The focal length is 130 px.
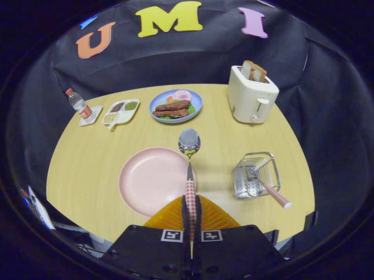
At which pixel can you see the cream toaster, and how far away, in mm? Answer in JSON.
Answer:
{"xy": [251, 99], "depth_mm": 311}

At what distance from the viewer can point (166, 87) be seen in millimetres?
587

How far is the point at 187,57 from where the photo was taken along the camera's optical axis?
1.754ft

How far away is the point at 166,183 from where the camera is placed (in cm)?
29.6

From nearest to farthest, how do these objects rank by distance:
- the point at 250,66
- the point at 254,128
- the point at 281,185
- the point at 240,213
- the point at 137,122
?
the point at 240,213 → the point at 281,185 → the point at 250,66 → the point at 254,128 → the point at 137,122

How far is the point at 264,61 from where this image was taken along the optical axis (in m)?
0.491

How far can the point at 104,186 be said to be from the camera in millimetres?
290

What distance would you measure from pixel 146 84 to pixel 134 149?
20.54 inches

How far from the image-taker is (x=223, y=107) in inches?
18.75

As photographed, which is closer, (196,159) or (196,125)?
(196,159)

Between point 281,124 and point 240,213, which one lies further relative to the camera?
point 281,124

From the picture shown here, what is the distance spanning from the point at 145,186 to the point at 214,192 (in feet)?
0.566

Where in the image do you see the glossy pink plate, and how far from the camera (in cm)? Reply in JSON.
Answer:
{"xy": [146, 179], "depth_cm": 30.1}

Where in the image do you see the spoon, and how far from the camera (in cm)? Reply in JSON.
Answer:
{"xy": [189, 140], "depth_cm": 19.6}

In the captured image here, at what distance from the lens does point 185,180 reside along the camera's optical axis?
11.57 inches

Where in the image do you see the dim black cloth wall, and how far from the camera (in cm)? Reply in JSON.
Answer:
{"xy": [181, 62], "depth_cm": 56.4}

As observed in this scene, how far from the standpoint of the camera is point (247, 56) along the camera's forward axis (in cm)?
48.9

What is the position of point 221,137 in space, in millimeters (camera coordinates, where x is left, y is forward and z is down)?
(-107, 385, -9)

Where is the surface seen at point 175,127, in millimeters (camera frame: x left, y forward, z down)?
(36, 423, -49)

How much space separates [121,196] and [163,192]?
0.107 meters

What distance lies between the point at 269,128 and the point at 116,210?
1.942 ft

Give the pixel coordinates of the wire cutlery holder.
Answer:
(256, 175)
